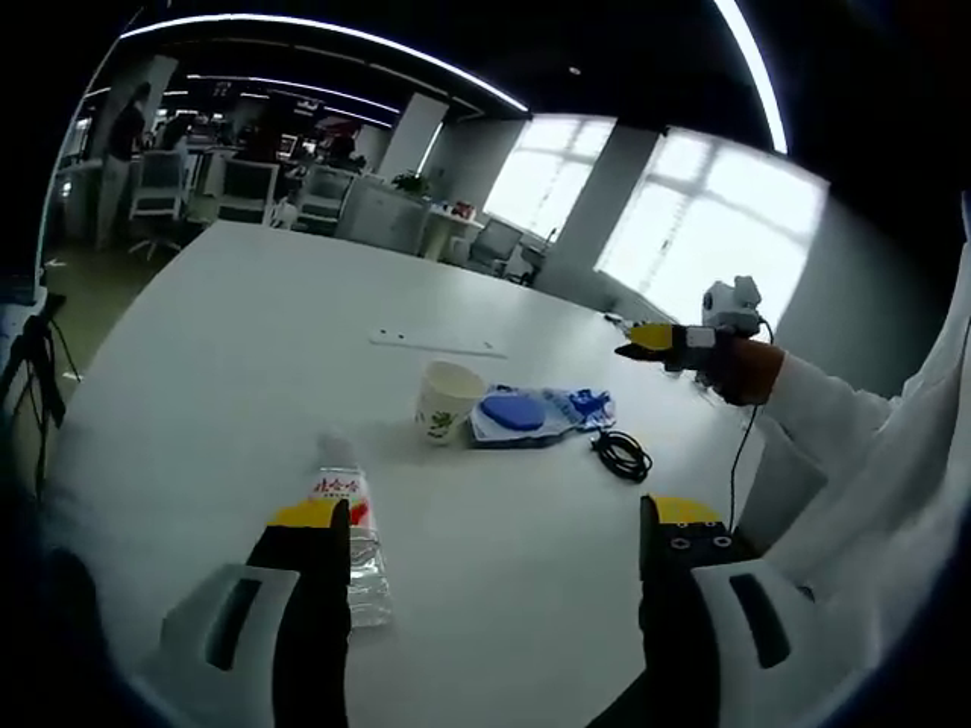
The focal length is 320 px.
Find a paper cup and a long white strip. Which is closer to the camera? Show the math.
Paper cup: at (436, 401), depth ≈ 33.1 cm
Long white strip: at (518, 105), depth ≈ 347.5 cm
Comparison: 33.1 < 347.5
Answer: paper cup
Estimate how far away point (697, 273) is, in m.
2.15
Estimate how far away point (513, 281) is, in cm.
312.4
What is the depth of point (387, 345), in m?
0.51
